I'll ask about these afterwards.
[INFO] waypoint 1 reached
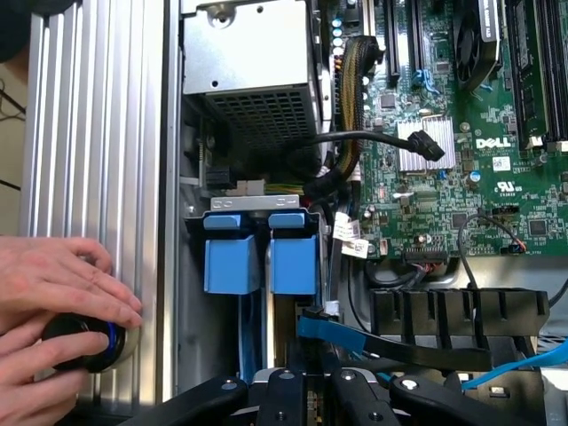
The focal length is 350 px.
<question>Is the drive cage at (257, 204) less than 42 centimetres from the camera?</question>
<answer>Yes</answer>
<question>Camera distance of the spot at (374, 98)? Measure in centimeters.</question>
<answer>The spot at (374, 98) sits about 30.6 centimetres away.</answer>
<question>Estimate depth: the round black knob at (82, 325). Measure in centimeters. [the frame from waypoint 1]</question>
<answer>It's about 29.5 centimetres away.</answer>
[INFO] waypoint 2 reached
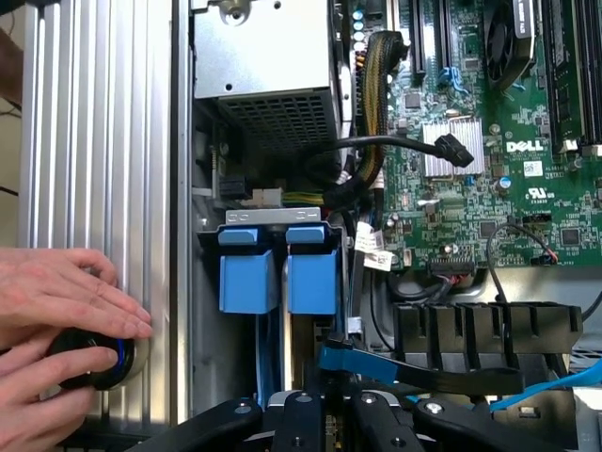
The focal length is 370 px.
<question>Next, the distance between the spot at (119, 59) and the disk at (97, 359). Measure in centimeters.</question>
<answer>About 28.9 centimetres apart.</answer>
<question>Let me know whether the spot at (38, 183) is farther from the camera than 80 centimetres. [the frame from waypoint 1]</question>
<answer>No</answer>
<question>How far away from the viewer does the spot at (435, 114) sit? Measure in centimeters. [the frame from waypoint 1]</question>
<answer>The spot at (435, 114) sits about 29.7 centimetres away.</answer>
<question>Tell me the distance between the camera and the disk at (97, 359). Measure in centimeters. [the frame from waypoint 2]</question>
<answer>About 28.5 centimetres from the camera.</answer>
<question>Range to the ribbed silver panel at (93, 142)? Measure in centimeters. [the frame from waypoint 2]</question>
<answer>I'd estimate 37.0 centimetres.</answer>
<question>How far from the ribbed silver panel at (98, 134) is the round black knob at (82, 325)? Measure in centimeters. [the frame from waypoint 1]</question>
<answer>About 20.0 centimetres apart.</answer>
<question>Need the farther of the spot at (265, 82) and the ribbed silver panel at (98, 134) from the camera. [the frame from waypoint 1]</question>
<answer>The ribbed silver panel at (98, 134) is further.</answer>
